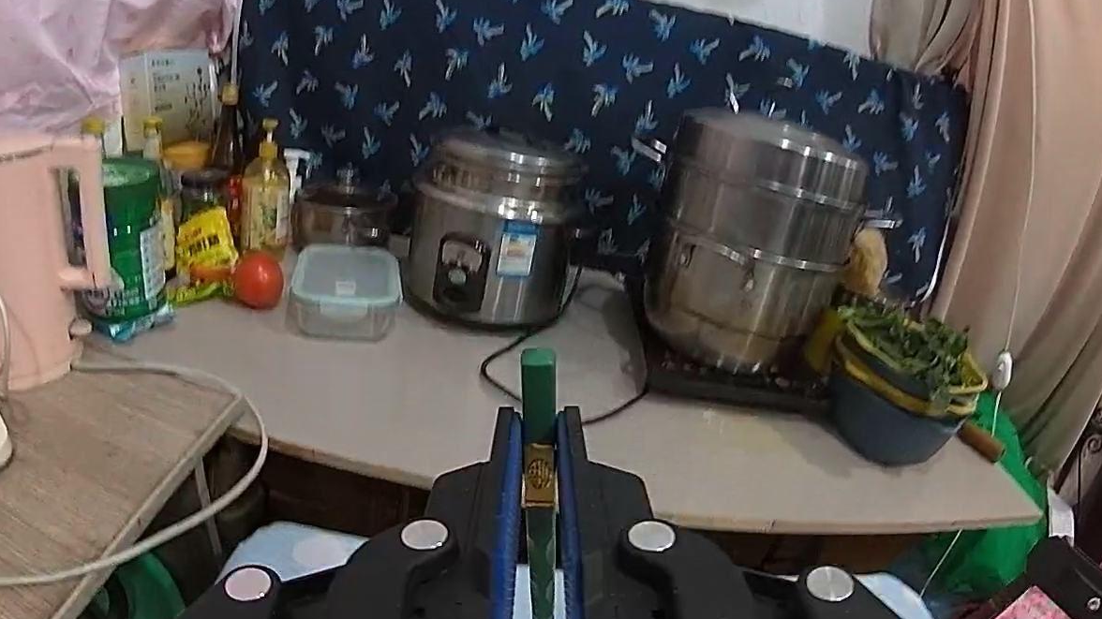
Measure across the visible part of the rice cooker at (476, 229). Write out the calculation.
Physical size: about 22.6 cm
Endpoints: (412, 223), (572, 240)
Size in the image = sqrt((572 - 412)^2 + (240 - 223)^2) = 161 px
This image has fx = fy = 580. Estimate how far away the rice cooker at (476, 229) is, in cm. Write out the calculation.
Depth = focal length * physical size / size in the image = 580 * 22.6 / 161 = 81.4 cm
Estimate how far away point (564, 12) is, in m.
0.923
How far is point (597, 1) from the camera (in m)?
0.913
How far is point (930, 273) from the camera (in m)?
0.916
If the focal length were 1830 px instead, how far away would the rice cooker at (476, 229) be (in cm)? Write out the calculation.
Depth = focal length * physical size / size in the image = 1830 * 22.6 / 161 = 256.9 cm
